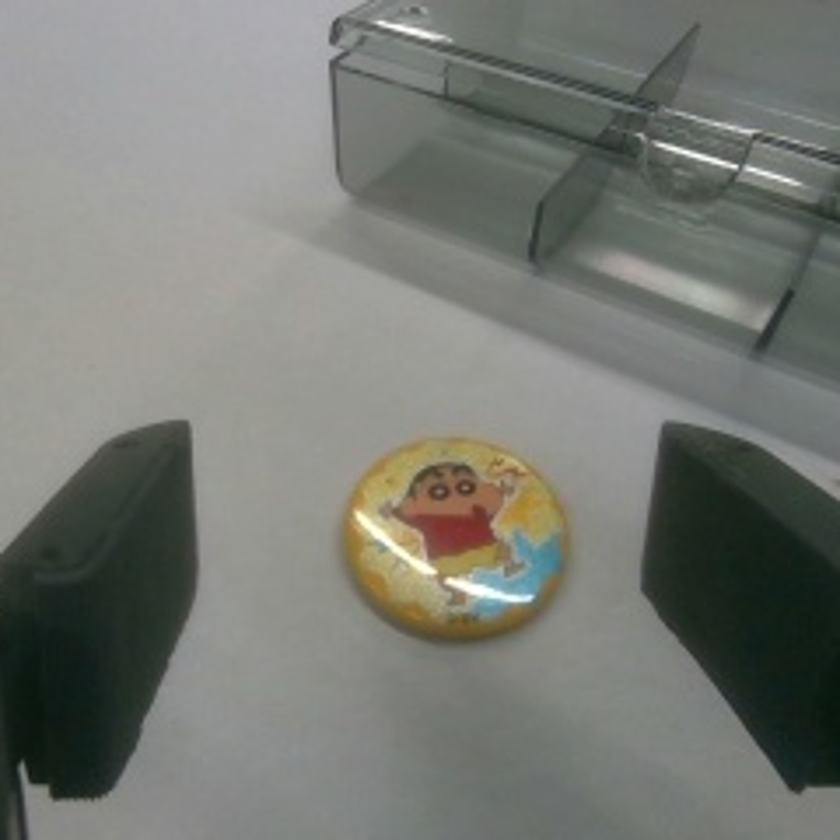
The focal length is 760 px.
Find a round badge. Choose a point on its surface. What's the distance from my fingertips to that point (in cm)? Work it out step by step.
Where the fingertips would meet: at (415, 464), depth ≈ 11.2 cm
Round badge: at (456, 530), depth ≈ 15.0 cm
Ahead = object depth − fingertip depth = 15.0 − 11.2 = 3.8 cm
Right of the fingertips ≈ 1.1 cm
Down from the fingertips ≈ 1.5 cm
Distance = √(ahead² + right² + down²) = √(3.8² + 1.1² + 1.5²) = 4.2 cm
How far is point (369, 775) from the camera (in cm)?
12.7
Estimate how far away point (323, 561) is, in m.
0.151
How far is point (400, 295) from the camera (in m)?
0.203
